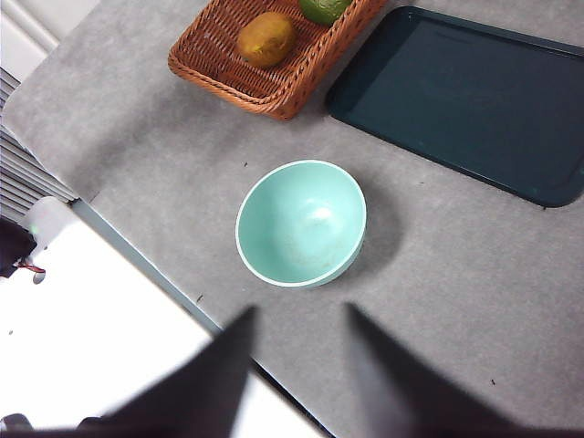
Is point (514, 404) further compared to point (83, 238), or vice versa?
point (83, 238)

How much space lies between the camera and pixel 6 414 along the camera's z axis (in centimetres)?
43.4

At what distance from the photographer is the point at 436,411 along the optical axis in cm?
6.9

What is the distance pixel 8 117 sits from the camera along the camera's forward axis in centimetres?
66.7

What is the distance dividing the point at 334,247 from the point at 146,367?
0.22m

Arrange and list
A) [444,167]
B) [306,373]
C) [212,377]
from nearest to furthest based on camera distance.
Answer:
[212,377] → [306,373] → [444,167]

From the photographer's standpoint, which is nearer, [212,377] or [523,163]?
[212,377]

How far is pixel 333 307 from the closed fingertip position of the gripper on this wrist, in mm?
257

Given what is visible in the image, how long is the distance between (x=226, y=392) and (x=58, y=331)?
0.46 meters

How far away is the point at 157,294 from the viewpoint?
43.8 centimetres

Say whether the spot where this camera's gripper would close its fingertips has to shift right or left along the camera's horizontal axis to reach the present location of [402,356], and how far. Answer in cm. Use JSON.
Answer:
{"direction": "right", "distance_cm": 2.1}

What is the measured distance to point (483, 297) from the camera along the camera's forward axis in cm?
33.6

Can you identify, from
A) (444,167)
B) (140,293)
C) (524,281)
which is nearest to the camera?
(524,281)

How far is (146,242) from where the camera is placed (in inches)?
18.59

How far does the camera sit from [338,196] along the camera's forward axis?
386 millimetres

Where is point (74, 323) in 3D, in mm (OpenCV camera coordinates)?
(-247, 116, 455)

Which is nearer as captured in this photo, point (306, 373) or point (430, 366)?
point (430, 366)

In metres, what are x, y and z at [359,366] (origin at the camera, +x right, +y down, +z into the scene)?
(0.014, 0.035, 0.098)

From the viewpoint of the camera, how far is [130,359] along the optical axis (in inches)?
16.33

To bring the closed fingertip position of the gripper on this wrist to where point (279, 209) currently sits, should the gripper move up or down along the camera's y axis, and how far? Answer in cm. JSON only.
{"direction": "up", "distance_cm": 3.8}

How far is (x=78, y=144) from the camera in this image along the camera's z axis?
582mm

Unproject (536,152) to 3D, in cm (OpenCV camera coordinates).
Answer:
(20.9, -5.7, 36.5)

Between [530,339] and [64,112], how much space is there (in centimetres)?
66.2

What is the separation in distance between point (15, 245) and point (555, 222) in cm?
57.5

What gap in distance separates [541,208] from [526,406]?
0.16 m

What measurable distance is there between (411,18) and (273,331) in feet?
1.25

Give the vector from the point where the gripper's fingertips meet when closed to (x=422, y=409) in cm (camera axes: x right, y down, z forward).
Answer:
(2.0, 0.3, -5.3)
